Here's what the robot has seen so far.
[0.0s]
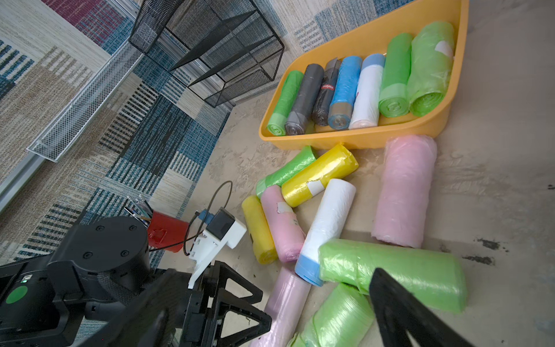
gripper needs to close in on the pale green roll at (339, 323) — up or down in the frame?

down

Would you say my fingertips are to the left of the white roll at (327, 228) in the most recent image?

yes

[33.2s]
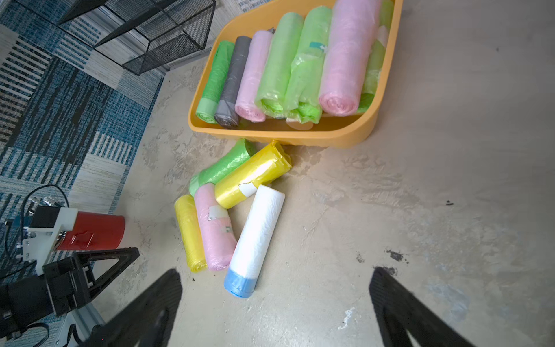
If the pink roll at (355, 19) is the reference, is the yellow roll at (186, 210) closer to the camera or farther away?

farther

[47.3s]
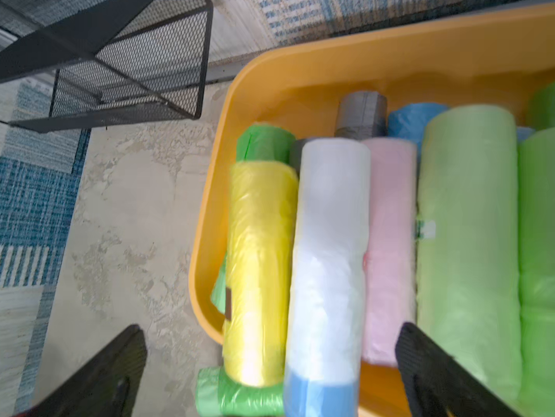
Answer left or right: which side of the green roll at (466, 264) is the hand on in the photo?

left

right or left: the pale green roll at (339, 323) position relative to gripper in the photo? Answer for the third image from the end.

right

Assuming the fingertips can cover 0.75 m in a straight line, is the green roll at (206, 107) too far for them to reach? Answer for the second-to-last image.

no

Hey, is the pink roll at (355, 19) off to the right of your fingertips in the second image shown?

yes

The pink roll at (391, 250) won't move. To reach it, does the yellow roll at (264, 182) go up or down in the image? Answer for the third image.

down

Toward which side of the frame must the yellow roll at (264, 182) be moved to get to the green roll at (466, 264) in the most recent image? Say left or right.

right

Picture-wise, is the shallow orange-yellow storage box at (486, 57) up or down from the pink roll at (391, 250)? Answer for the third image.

up

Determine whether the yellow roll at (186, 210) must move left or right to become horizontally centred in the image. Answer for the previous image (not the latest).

right

